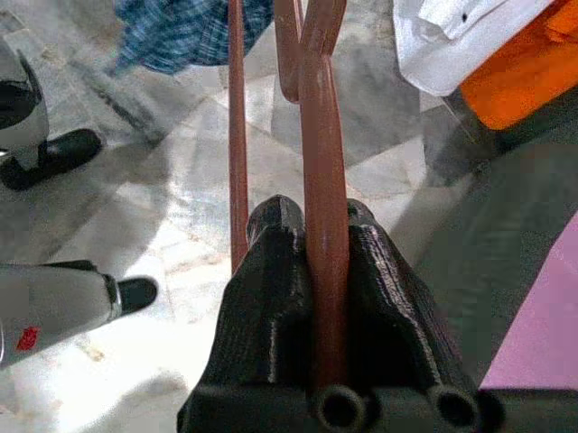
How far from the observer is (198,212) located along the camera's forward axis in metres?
0.753

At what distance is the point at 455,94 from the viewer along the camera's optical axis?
100.8cm

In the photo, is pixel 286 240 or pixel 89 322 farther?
pixel 89 322

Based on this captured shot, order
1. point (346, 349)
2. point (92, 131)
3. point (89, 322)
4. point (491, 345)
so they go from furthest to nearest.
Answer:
point (92, 131) > point (491, 345) > point (89, 322) > point (346, 349)

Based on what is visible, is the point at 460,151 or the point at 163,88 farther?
the point at 460,151

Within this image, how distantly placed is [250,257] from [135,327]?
70.6 centimetres

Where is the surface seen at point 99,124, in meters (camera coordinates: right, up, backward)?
(-0.378, 0.171, -0.725)

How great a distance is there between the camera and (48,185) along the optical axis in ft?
2.246

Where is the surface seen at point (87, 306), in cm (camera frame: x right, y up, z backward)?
(-19.8, -9.3, -35.5)

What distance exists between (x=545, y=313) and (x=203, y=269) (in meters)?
0.569

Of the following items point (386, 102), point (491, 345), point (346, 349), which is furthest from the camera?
point (386, 102)

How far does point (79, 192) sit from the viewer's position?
69.5 centimetres

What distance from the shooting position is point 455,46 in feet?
2.532

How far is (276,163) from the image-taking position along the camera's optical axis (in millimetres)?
819

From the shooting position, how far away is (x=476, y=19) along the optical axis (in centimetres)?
70.9

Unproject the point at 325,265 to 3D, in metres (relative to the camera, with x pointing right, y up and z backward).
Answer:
(0.006, -0.010, -0.066)

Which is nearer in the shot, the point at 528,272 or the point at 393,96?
the point at 528,272

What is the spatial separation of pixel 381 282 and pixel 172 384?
737 millimetres

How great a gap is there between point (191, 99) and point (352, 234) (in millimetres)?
793

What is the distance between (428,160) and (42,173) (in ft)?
2.806

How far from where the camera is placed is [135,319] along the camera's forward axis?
0.684 metres

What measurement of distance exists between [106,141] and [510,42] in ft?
2.693

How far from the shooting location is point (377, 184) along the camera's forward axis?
892mm
